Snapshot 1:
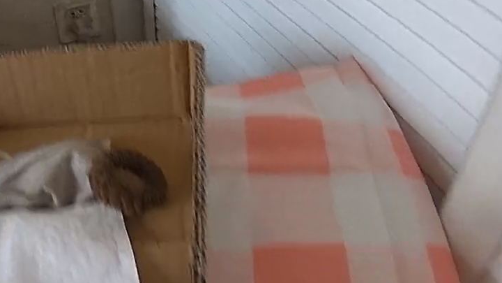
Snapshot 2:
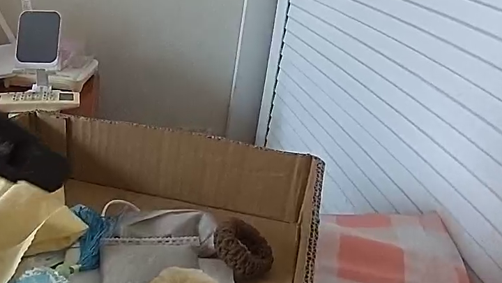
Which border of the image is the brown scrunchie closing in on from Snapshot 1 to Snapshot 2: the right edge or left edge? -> Right edge
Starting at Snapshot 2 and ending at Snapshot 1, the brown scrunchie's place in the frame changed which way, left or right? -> Left
